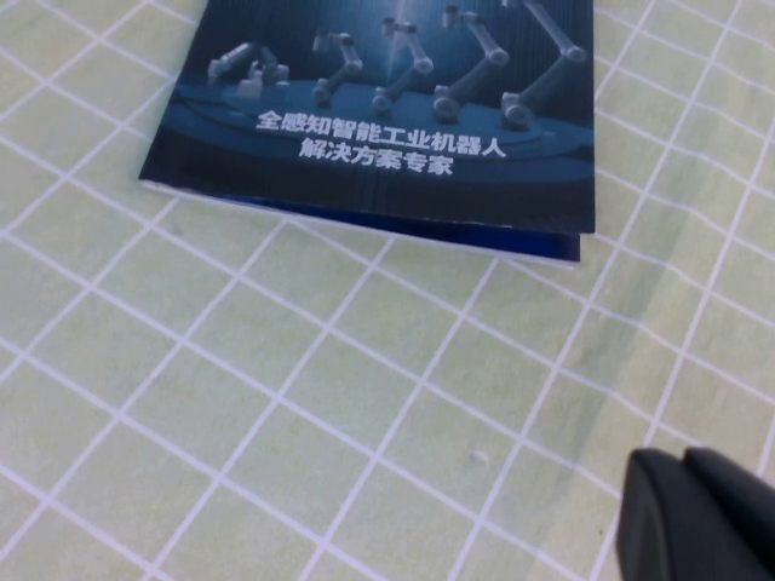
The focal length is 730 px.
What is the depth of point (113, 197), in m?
0.34
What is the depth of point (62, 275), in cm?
31.8
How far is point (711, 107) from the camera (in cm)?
42.4
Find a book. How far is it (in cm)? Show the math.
Position in the image: (415, 118)
Edges: (158, 130), (592, 130)
Apparent size = 592 - 158 = 434 px
Actual size ≈ 21.5 cm
Depth = focal length × actual size / apparent size = 730 × 21.5 / 434 = 36.2 cm
